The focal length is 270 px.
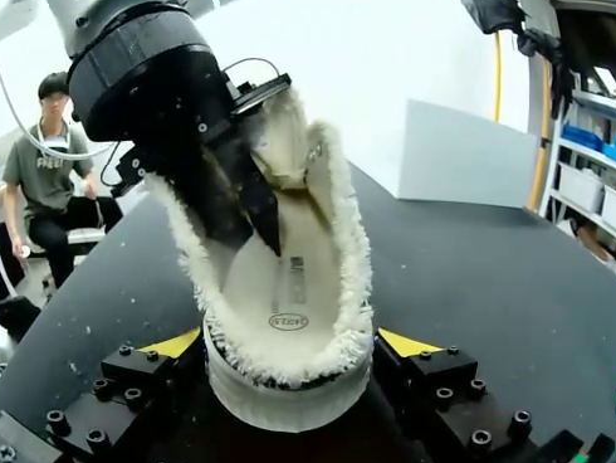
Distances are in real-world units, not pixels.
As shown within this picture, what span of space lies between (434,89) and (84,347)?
1.901m

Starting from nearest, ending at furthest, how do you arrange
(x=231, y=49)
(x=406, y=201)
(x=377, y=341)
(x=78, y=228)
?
(x=377, y=341)
(x=406, y=201)
(x=78, y=228)
(x=231, y=49)

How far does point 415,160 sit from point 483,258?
174 mm

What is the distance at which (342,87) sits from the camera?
137.9 centimetres

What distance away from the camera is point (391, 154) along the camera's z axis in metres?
0.367

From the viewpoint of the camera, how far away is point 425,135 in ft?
1.054

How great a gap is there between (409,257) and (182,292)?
180mm

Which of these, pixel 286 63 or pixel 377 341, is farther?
pixel 286 63

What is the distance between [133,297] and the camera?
14.9 cm

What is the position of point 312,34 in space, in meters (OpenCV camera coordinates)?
(0.044, -1.128, 1.220)

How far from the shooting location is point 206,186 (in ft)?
0.515

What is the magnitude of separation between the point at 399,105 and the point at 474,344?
311mm

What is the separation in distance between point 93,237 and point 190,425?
1982 millimetres

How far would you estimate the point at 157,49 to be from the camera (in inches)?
2.88

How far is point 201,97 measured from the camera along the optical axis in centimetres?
12.4

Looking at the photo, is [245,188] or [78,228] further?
[78,228]

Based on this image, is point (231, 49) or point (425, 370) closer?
point (425, 370)

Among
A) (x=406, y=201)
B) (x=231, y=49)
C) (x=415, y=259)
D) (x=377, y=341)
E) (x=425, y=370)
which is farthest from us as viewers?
(x=231, y=49)

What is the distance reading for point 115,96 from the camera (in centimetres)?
7.2

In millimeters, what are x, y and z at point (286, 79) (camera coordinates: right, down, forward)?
(-12, -94, 145)

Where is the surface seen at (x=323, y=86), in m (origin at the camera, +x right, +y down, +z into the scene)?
(0.100, -0.834, 1.367)

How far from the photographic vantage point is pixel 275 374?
7.7 cm
